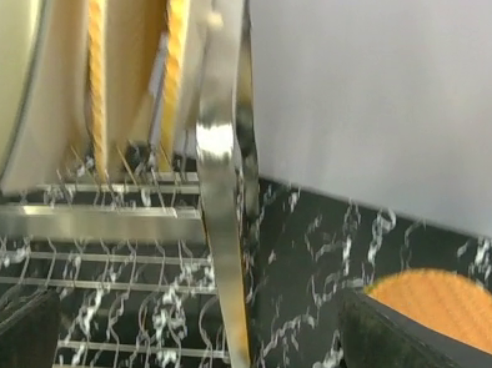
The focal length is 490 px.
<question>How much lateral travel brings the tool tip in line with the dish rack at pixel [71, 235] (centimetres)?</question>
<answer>Looks like 8.2 centimetres left.</answer>
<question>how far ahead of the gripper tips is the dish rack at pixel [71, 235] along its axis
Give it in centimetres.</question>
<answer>Approximately 12.2 centimetres.</answer>
